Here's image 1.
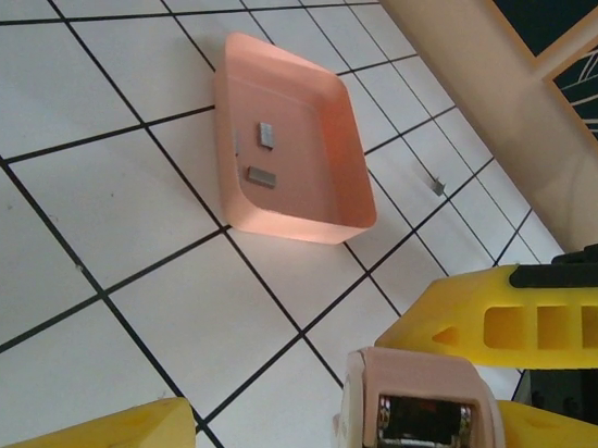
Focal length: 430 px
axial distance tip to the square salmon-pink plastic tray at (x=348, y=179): 32.8 cm.
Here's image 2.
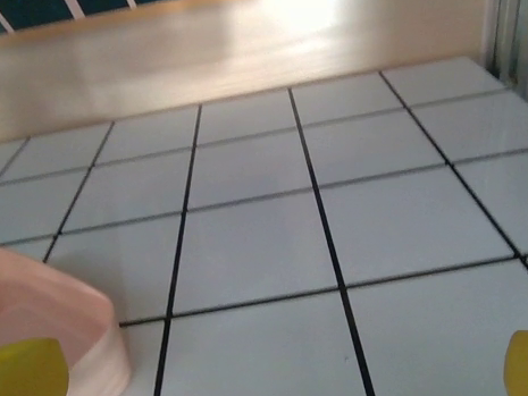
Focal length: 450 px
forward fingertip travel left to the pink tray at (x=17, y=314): 14.3 cm.
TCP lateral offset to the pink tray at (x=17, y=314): Left by 15.9 cm.
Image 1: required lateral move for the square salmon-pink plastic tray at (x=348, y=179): Right.
